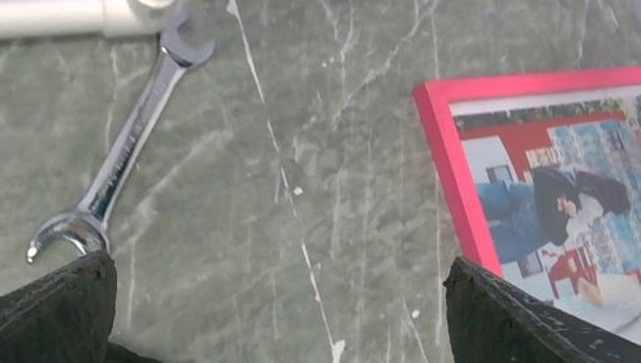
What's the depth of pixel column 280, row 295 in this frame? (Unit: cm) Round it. About 42 centimeters.
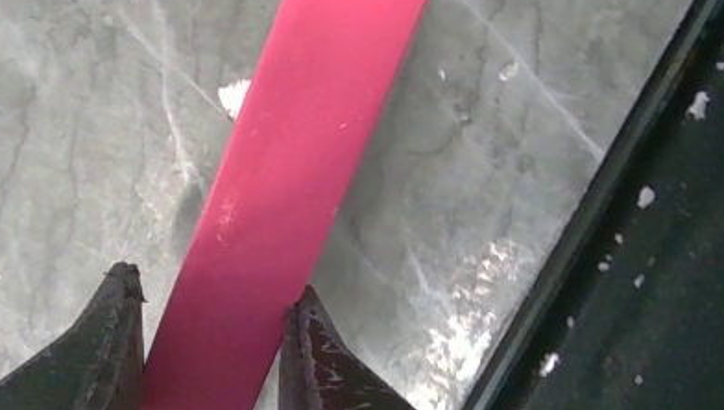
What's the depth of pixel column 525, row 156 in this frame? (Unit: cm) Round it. About 17 centimeters.
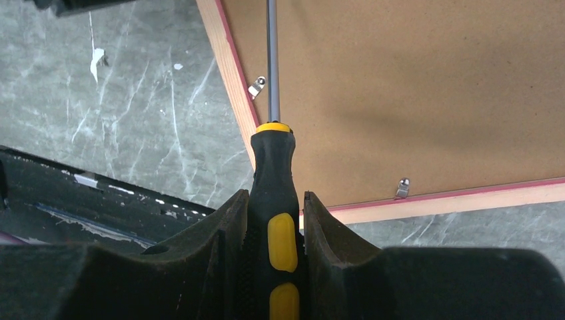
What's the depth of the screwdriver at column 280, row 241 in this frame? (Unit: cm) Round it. About 11 centimeters.
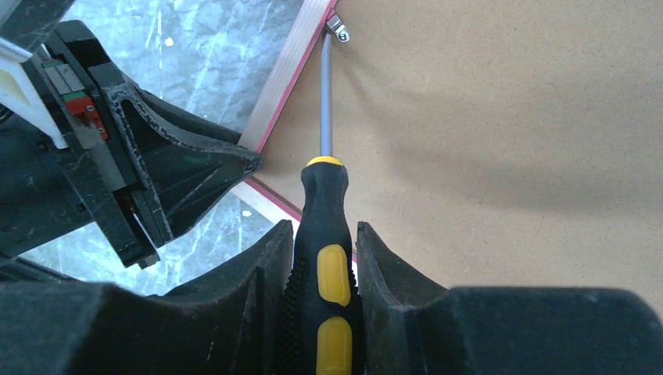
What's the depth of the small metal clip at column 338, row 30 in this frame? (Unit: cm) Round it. About 20 centimeters.
